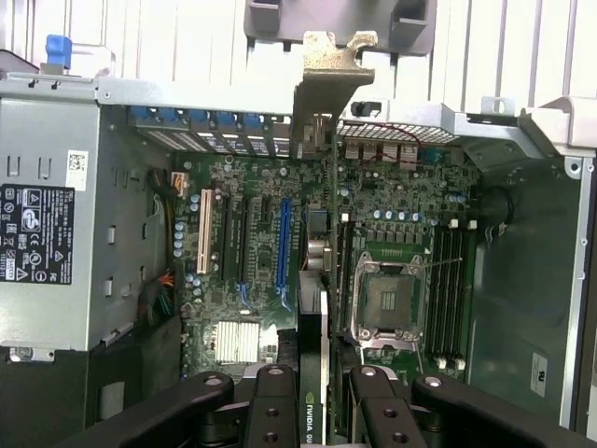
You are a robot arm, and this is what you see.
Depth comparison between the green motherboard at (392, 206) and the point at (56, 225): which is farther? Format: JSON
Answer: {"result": "green motherboard"}
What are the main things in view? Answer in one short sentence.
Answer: An open computer case with a green motherboard, a graphics card held in a black gripper, expansion slots, memory slots and a processor socket.
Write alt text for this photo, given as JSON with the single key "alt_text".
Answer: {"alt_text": "View down into a computer case as a black robotic gripper holds an NVIDIA card above a green motherboard."}
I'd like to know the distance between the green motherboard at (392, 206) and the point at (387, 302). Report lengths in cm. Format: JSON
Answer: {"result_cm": 10.2}
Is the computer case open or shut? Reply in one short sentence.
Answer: The computer case is open, with its insides showing.
